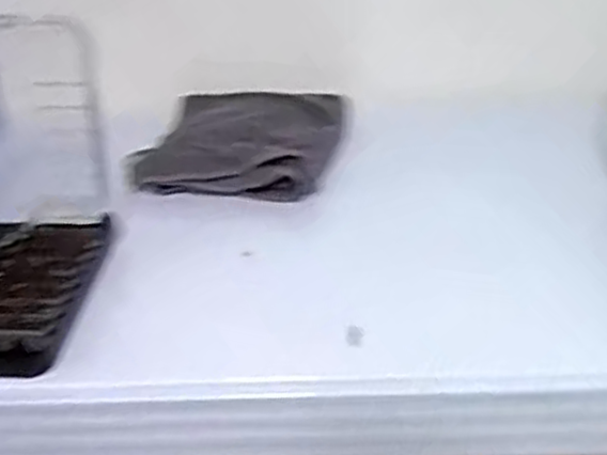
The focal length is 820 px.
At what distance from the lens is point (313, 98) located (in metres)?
0.748

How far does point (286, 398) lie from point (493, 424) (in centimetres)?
11.4

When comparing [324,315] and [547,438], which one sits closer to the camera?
[547,438]

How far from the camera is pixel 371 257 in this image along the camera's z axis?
60.7cm

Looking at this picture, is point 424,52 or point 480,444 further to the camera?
point 424,52

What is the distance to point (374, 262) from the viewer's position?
606 millimetres

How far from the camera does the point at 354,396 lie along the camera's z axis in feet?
1.457

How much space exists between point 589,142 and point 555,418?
26.6cm

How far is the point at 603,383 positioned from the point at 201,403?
216mm

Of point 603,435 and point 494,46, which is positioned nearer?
point 603,435

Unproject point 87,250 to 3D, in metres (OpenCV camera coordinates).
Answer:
(-0.144, 0.015, 0.543)

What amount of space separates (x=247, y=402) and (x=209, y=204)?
21.9cm

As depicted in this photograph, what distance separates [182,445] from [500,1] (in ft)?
1.593

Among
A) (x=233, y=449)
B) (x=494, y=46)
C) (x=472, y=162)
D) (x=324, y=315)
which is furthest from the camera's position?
(x=494, y=46)

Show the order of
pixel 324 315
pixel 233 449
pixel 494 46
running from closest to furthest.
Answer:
pixel 233 449 → pixel 324 315 → pixel 494 46

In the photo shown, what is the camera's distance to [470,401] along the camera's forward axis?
0.448 metres

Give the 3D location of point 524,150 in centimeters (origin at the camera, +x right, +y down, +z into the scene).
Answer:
(17.2, -6.0, 65.1)

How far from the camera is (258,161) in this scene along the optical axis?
2.088ft

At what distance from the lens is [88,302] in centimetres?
51.2

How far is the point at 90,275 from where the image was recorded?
1.731 feet

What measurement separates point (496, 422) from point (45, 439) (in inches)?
9.85

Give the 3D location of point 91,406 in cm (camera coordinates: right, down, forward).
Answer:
(-11.6, 9.8, 44.6)

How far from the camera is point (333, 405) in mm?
447
